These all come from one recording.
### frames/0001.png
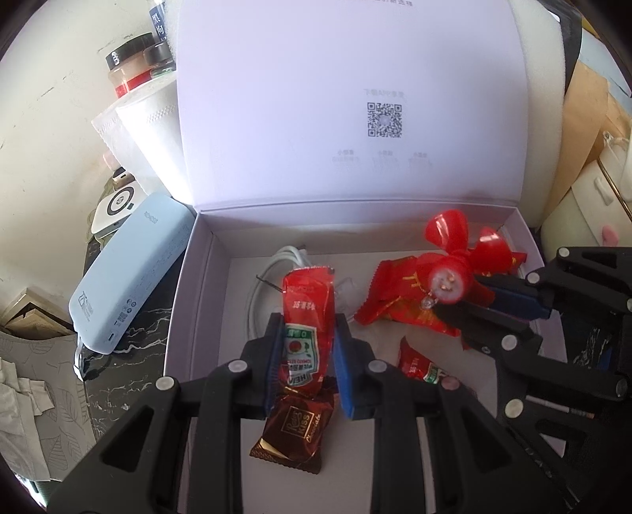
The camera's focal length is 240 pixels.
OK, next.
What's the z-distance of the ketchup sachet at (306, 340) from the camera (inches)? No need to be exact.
4 inches

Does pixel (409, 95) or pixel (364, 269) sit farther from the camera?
pixel (364, 269)

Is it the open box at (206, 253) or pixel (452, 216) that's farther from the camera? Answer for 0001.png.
the open box at (206, 253)

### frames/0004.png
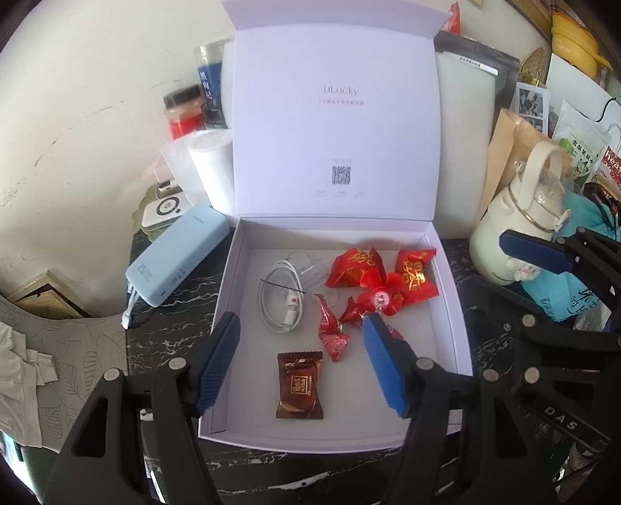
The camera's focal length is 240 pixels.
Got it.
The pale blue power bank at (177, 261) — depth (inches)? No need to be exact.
10 inches

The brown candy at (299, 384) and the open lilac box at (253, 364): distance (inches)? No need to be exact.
2 inches

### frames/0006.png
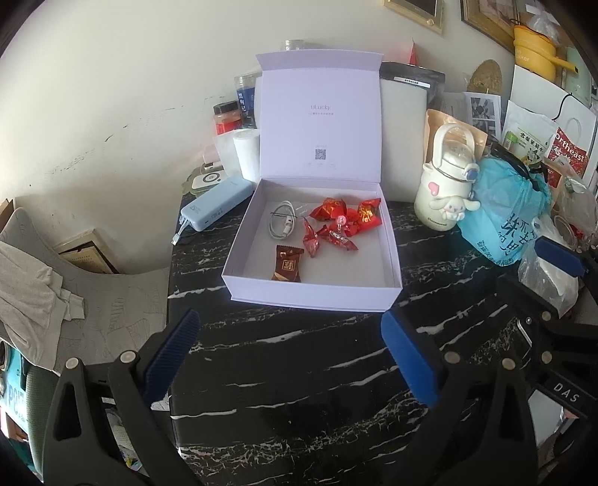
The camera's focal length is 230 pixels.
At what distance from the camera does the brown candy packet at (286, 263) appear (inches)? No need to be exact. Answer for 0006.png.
13 inches

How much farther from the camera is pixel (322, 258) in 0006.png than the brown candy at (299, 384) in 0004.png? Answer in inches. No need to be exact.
6 inches

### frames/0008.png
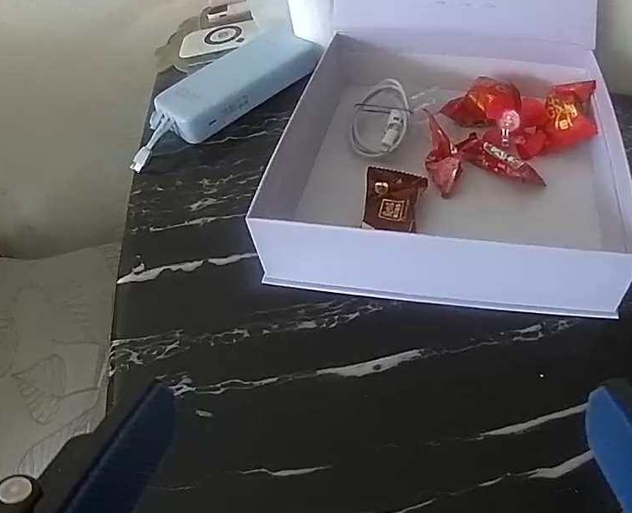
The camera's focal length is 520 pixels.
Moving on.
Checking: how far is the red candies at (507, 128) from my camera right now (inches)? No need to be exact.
14 inches

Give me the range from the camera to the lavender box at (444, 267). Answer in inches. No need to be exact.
11 inches

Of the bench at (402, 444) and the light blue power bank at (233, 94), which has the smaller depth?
the bench

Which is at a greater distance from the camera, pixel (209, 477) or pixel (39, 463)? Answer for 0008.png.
pixel (39, 463)

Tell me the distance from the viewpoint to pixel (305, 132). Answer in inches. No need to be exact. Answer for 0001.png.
4 inches

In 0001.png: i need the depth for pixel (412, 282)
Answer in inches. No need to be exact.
5 inches

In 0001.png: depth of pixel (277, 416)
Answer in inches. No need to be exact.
4 inches

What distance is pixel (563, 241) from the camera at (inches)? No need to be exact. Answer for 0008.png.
12 inches

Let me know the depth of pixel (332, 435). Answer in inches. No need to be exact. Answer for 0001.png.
5 inches

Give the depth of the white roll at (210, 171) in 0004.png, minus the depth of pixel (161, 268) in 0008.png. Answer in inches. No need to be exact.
-5 inches

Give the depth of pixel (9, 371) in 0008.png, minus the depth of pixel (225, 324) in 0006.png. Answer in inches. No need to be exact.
14 inches

